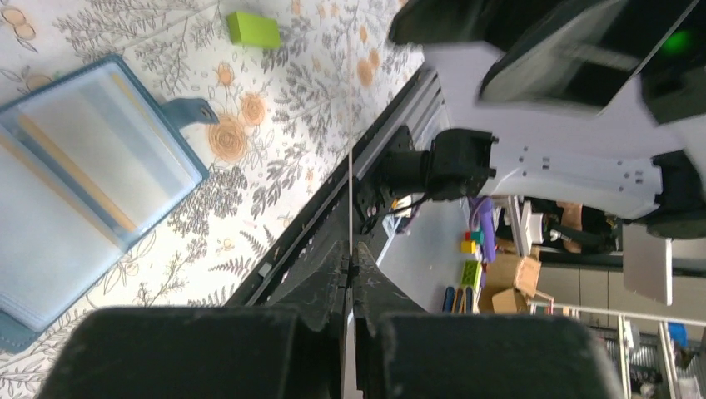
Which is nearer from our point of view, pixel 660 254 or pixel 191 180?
pixel 191 180

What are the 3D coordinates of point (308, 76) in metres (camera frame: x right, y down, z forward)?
(-0.052, -0.143, 0.401)

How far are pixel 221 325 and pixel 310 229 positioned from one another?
1.211 ft

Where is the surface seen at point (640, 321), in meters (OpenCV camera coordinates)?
(2.793, 1.154, 3.458)

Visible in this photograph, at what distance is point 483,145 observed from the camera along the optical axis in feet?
1.456

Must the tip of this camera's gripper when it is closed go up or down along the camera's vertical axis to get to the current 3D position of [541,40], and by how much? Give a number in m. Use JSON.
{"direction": "up", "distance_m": 0.075}

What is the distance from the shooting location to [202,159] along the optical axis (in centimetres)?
28.9

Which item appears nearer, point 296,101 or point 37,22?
point 37,22

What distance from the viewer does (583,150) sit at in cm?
68.6

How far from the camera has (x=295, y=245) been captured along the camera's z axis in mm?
378

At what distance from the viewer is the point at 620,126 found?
626 millimetres

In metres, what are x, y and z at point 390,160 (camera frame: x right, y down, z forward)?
(0.050, -0.062, 0.513)

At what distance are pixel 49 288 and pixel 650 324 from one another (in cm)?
454.9

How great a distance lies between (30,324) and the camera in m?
0.187

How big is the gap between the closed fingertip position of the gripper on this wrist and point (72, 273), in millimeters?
170

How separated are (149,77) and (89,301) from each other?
0.157 m

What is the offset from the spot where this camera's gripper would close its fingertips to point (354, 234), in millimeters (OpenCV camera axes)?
(2, 22, 311)

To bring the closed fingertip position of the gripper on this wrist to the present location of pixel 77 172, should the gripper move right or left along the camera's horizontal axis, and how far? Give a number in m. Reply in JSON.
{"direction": "left", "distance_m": 0.160}

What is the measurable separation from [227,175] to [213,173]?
1.4cm

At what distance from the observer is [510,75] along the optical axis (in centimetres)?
12.6

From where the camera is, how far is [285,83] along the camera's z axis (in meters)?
0.371

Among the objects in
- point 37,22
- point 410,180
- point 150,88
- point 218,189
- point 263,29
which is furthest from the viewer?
point 410,180

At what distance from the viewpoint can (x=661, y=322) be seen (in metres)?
3.367

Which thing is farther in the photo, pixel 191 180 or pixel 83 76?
pixel 191 180

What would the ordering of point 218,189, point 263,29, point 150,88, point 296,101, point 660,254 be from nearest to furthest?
1. point 150,88
2. point 218,189
3. point 263,29
4. point 296,101
5. point 660,254

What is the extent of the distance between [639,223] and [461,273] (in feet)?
1.435

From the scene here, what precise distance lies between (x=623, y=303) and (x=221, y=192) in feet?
14.050
